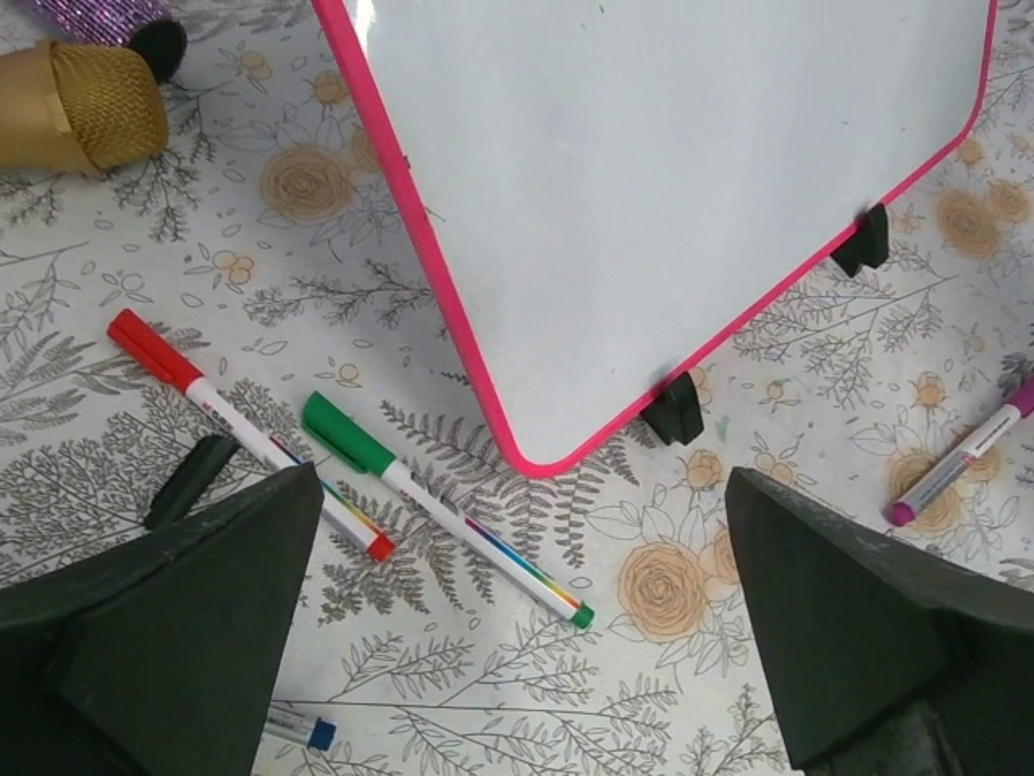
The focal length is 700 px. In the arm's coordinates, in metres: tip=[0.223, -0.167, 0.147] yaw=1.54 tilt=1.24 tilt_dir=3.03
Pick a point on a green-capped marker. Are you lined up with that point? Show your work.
Green-capped marker: pixel (441, 506)
Spot straight below the gripper: (444, 561)
Offset right in the image ~ -0.004 m
Offset up in the image ~ 0.020 m
Image right, in the arm's axes = (cos(yaw), sin(yaw)) = (cos(1.54), sin(1.54)) = (0.031, 1.000)
Image up, in the arm's axes = (-sin(yaw), cos(yaw)) = (-1.000, 0.031)
Move = offset right * image right + offset up * image up = -0.004 * (0.031, 1.000) + 0.020 * (-1.000, 0.031) = (-0.020, -0.003) m
Target = tip + move = (0.223, -0.167) + (-0.020, -0.003) = (0.203, -0.170) m
Length of the move = sqrt((-0.020)**2 + (-0.003)**2) = 0.02022 m
Lined up (within 0.02 m)? 0.02022 >= 0.02, so no
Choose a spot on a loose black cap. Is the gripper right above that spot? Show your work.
Loose black cap: pixel (189, 479)
Spot straight below the gripper: (444, 561)
Offset right in the image ~ -0.097 m
Offset up in the image ~ 0.025 m
Image right, in the arm's axes = (cos(yaw), sin(yaw)) = (cos(1.54), sin(1.54)) = (0.031, 1.000)
Image up, in the arm's axes = (-sin(yaw), cos(yaw)) = (-1.000, 0.031)
Move = offset right * image right + offset up * image up = -0.097 * (0.031, 1.000) + 0.025 * (-1.000, 0.031) = (-0.028, -0.096) m
Target = tip + move = (0.223, -0.167) + (-0.028, -0.096) = (0.195, -0.263) m
Length of the move = sqrt((-0.028)**2 + (-0.096)**2) = 0.100 m
Lined up (within 0.02 m)? 0.100 >= 0.02, so no
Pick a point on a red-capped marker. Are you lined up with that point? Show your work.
Red-capped marker: pixel (230, 424)
Spot straight below the gripper: (444, 561)
Offset right in the image ~ -0.085 m
Offset up in the image ~ 0.047 m
Image right, in the arm's axes = (cos(yaw), sin(yaw)) = (cos(1.54), sin(1.54)) = (0.031, 1.000)
Image up, in the arm's axes = (-sin(yaw), cos(yaw)) = (-1.000, 0.031)
Move = offset right * image right + offset up * image up = -0.085 * (0.031, 1.000) + 0.047 * (-1.000, 0.031) = (-0.050, -0.084) m
Target = tip + move = (0.223, -0.167) + (-0.050, -0.084) = (0.173, -0.251) m
Length of the move = sqrt((-0.050)**2 + (-0.084)**2) = 0.098 m
Lined up (within 0.02 m)? 0.098 >= 0.02, so no
